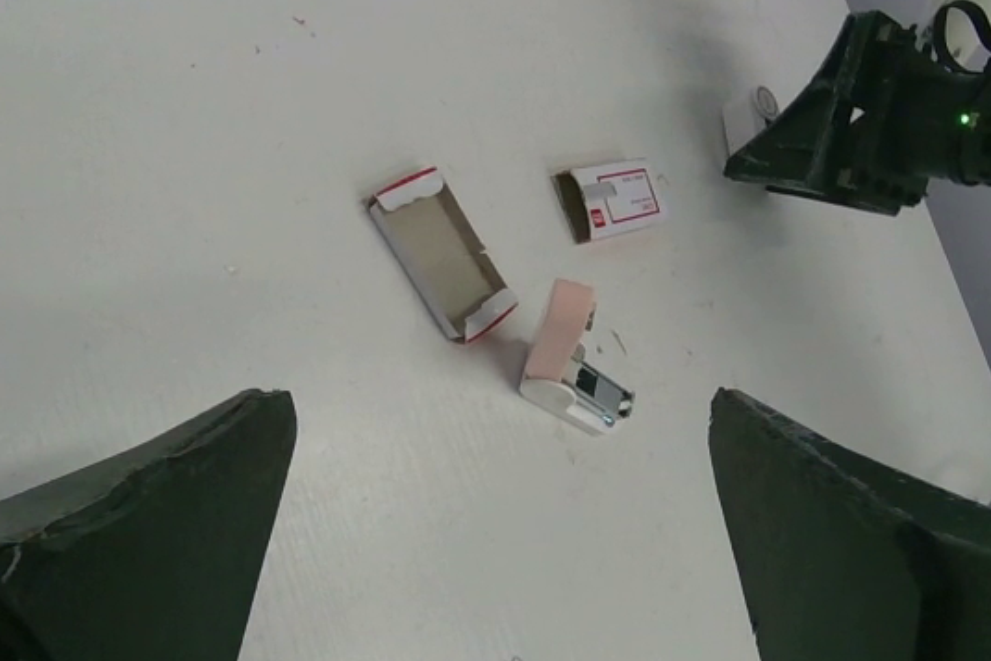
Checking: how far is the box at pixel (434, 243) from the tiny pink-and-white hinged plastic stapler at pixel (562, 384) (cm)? 8 cm
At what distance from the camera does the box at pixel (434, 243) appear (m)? 0.32 m
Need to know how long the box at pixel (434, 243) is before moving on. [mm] 75 mm
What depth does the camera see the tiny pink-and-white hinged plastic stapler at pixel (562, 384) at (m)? 0.32 m
